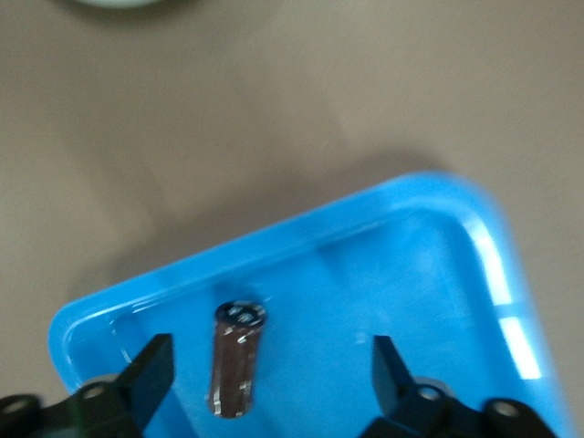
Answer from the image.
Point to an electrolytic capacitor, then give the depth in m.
(236,358), 0.193 meters
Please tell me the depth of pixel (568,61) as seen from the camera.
0.158 meters
